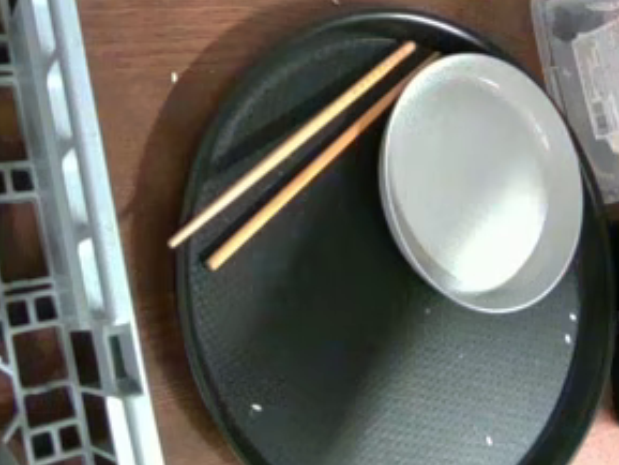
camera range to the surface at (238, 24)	17.6 in
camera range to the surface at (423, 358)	18.8 in
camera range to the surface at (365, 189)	18.7 in
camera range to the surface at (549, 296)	21.4 in
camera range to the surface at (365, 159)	18.8 in
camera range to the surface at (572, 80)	22.2 in
